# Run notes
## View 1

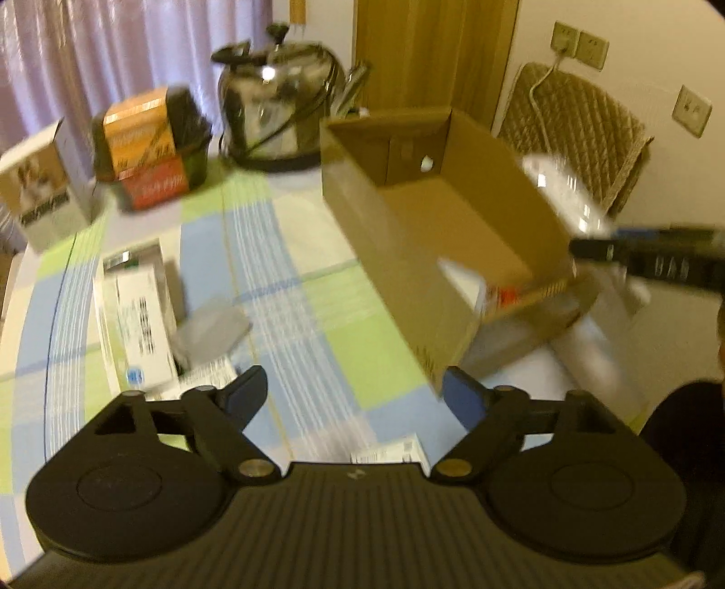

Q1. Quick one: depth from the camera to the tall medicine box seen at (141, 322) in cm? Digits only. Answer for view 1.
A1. 27.7

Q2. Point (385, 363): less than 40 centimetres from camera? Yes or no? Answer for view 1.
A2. Yes

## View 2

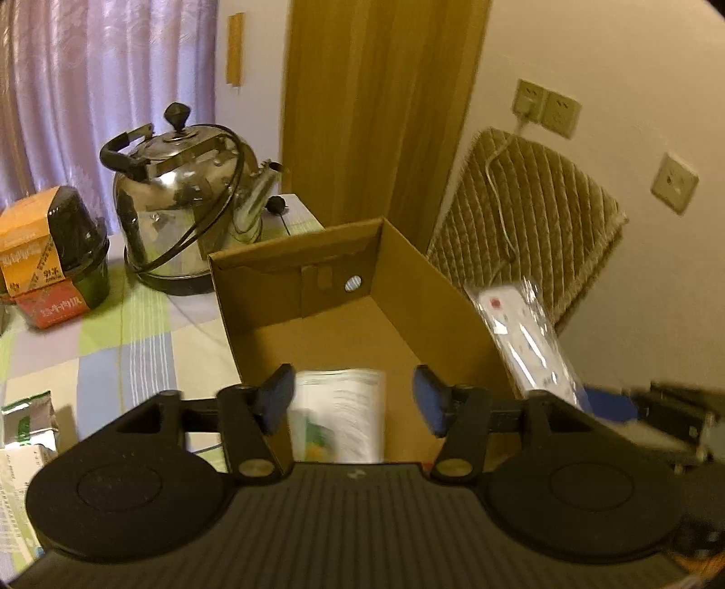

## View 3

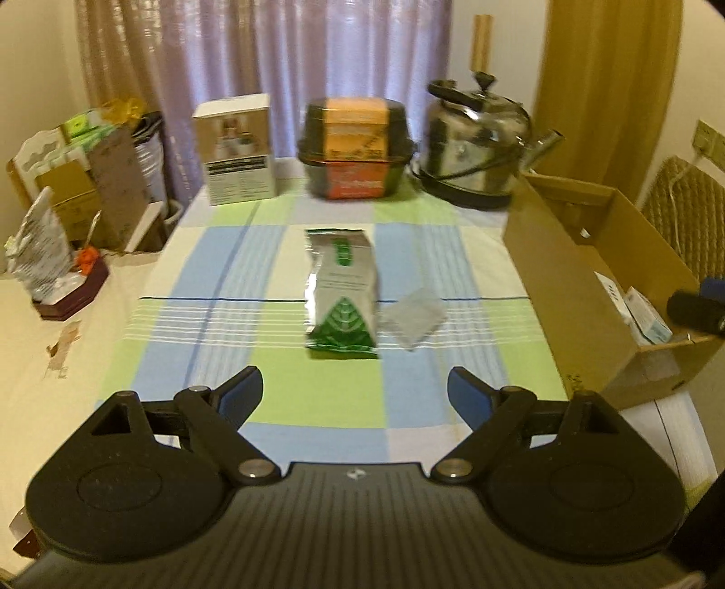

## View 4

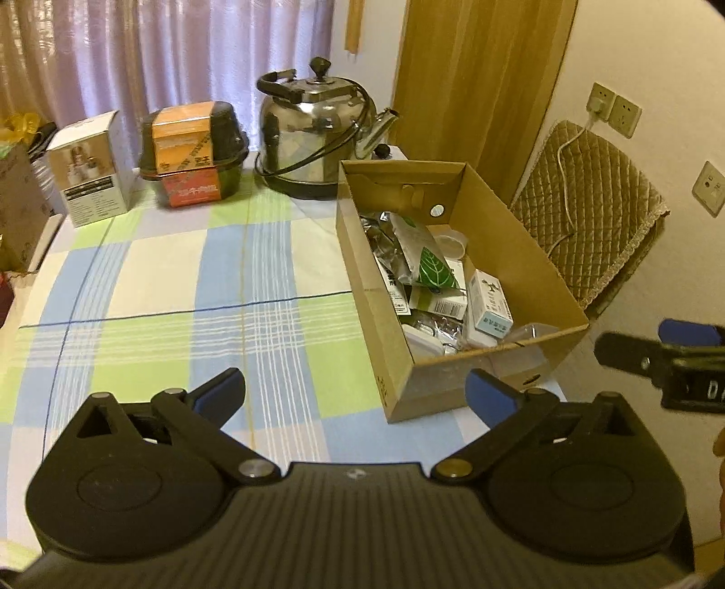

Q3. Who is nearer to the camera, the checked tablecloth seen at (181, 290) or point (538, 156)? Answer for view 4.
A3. checked tablecloth seen at (181, 290)

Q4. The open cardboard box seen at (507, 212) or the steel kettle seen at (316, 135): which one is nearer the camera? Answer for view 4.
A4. open cardboard box

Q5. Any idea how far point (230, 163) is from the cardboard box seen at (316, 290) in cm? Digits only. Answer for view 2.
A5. 19.6

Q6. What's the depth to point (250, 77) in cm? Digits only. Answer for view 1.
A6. 42.2

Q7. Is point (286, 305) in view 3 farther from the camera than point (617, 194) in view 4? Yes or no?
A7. No

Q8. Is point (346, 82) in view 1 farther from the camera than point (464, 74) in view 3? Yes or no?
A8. No

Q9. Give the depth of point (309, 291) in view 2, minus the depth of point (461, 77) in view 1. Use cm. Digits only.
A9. -35.6

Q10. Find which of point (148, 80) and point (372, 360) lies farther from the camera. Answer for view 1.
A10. point (148, 80)

